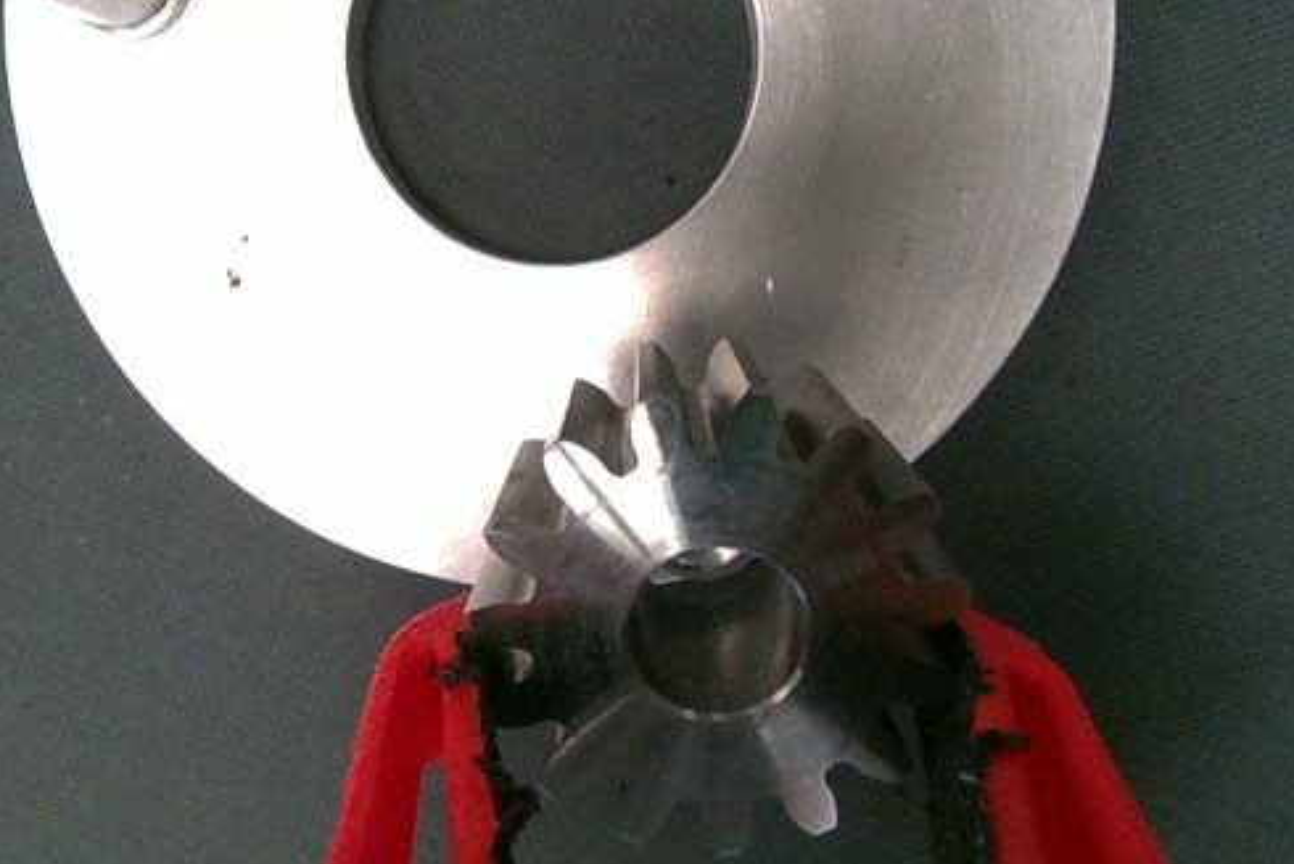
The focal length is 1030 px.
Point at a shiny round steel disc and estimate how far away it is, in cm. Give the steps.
Location: (349, 358)
Opposite edges: (27, 161), (1094, 161)
Span in pixels = 1094 - 27 = 1067 px
Physical span ~ 13.5 cm
Depth = focal length * physical span / span in pixels = 1030 * 13.5 / 1067 = 13.0 cm
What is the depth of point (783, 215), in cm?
13.1
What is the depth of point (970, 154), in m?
0.13
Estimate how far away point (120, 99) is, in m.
0.13
